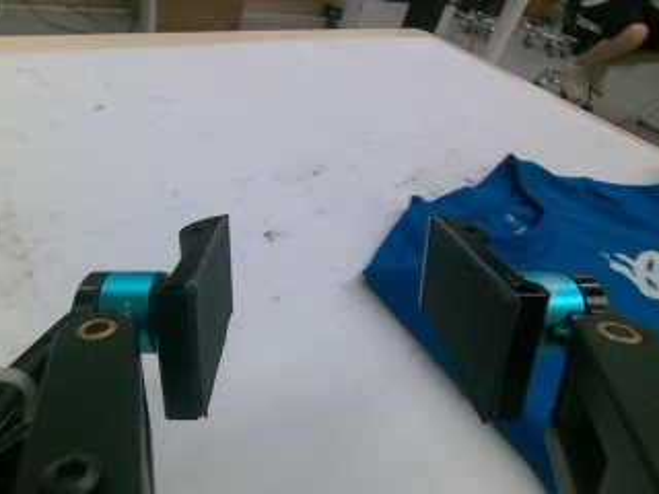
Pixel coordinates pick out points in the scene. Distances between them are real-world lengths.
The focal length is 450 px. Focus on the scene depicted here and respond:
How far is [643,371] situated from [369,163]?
273 millimetres

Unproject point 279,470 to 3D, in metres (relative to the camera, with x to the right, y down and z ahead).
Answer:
(-0.017, 0.076, 0.150)

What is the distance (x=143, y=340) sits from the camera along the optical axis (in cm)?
7.6

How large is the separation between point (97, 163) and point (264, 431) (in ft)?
0.579

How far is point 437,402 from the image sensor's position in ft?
0.625

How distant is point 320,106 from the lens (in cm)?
37.9

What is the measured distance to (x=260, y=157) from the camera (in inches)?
11.53

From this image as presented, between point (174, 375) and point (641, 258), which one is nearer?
point (174, 375)

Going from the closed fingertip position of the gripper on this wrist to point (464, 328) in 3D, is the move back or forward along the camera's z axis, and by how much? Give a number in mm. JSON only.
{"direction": "back", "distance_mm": 18}

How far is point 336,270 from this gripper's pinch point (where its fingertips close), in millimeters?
121

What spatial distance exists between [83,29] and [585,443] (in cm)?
238.6

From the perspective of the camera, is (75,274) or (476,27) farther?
(476,27)

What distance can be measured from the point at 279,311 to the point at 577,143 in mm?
419

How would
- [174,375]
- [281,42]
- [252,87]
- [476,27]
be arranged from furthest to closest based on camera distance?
[476,27] > [281,42] > [252,87] > [174,375]

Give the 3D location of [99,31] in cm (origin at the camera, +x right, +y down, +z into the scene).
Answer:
(-104.4, -98.0, 193.3)

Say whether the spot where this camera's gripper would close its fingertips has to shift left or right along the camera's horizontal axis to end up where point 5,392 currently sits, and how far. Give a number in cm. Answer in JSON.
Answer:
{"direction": "left", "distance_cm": 4.5}

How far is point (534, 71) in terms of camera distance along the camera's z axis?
315.6 centimetres

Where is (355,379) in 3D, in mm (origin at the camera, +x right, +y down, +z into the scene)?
(10, 55, 186)

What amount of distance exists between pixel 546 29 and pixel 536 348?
13.095 feet

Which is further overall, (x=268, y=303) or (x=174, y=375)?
(x=268, y=303)

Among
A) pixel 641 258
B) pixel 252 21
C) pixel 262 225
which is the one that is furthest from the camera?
pixel 252 21

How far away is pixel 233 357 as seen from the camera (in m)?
0.176

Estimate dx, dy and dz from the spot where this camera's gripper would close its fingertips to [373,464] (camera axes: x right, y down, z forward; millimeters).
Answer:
(16, 76, 50)

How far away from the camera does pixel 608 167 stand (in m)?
0.453

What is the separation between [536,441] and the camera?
7.13 inches

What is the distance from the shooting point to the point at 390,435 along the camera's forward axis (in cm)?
17.3

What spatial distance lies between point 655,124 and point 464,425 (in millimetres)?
3345
